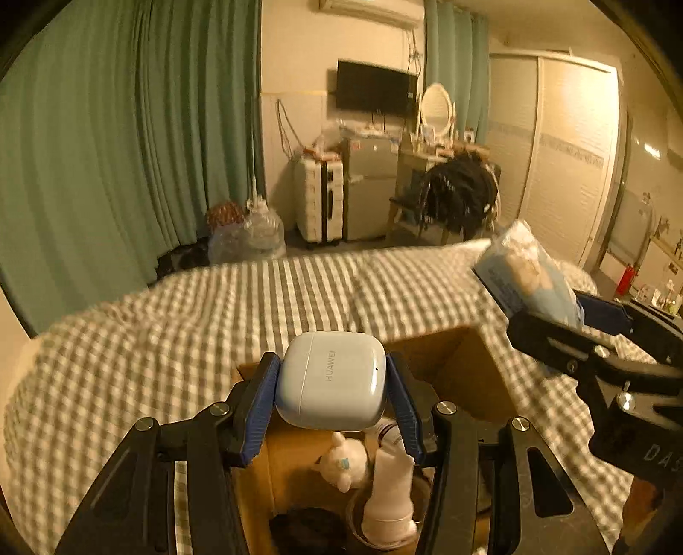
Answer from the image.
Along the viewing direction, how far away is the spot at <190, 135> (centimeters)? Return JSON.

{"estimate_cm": 148.4}

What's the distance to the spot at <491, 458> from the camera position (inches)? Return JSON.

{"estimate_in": 2.4}

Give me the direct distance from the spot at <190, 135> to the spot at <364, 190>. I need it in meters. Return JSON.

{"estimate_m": 1.371}

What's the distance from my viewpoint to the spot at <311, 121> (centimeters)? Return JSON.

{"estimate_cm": 168.1}

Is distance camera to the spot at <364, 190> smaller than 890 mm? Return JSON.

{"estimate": false}

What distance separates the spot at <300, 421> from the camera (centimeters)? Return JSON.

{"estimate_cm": 9.6}

